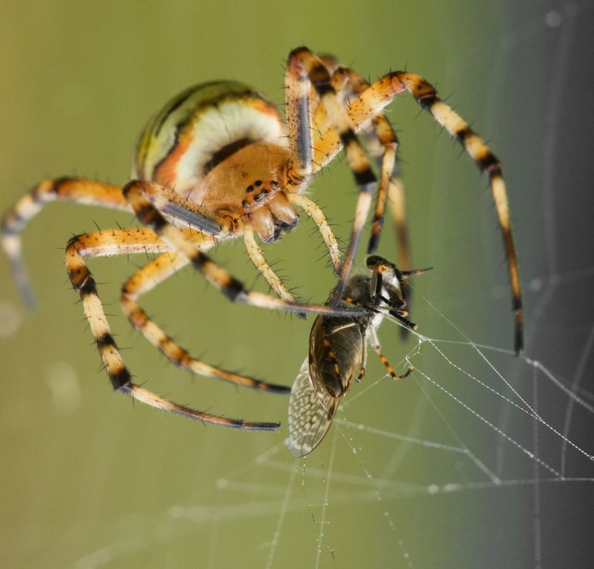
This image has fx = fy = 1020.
1. What's the real length of the captured fly, longest dimension?
approximately 1 centimeter
